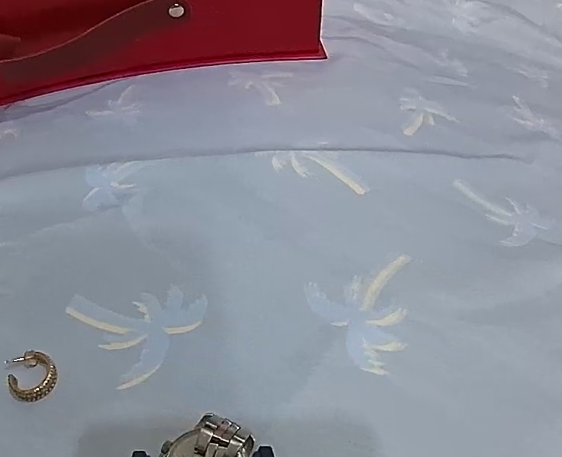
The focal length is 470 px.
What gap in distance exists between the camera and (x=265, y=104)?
27.2cm

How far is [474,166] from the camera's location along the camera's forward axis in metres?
0.233

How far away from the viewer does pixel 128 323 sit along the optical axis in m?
0.156

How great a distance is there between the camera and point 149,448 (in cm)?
12.2

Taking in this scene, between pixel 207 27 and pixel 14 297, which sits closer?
pixel 14 297

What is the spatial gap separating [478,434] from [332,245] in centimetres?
8.9

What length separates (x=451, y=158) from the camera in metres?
0.237

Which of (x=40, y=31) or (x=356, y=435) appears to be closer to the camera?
(x=356, y=435)

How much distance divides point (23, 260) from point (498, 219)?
0.209 meters

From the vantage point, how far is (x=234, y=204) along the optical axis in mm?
203

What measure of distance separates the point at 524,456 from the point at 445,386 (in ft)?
0.114

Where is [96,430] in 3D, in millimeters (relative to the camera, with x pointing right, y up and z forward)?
(-55, -60, 126)

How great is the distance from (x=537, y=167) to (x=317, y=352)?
17.9 cm

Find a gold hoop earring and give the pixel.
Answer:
(32, 376)

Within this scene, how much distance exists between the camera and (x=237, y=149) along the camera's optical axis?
235 mm

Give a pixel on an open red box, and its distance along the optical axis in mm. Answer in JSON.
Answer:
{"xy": [116, 0], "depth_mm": 273}

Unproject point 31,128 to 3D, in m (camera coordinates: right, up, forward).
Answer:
(-0.153, 0.072, 0.271)

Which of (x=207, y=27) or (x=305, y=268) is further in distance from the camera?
(x=207, y=27)

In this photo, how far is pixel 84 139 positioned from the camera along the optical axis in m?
0.252
